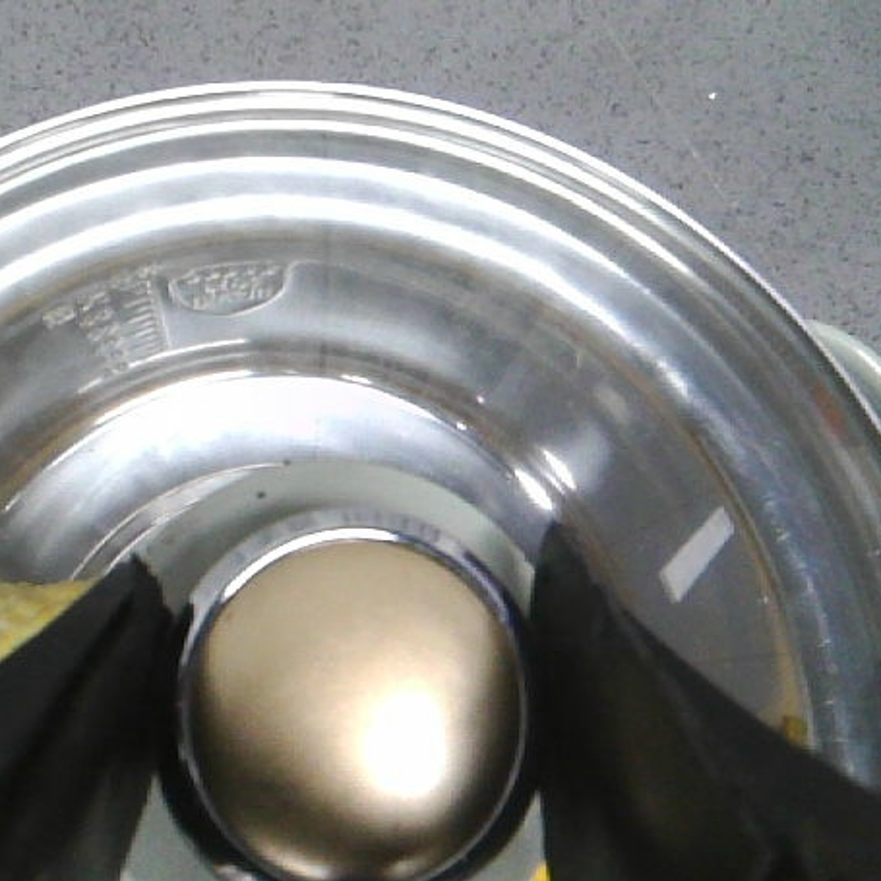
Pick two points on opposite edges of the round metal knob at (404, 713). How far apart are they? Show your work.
Physical size ≈ 3.8 cm
Endpoints: (182, 713), (525, 713)
Size in the image = 525 − 182 = 343 px
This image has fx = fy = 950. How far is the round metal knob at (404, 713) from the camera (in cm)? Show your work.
Depth = focal length × physical size ÷ size in the image = 950 × 3.8 ÷ 343 = 10.5 cm
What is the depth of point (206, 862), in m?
0.104
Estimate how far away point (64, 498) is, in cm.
24.9
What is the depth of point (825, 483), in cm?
19.4
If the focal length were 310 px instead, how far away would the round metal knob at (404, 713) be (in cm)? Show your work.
Depth = focal length × physical size ÷ size in the image = 310 × 3.8 ÷ 343 = 3.4 cm
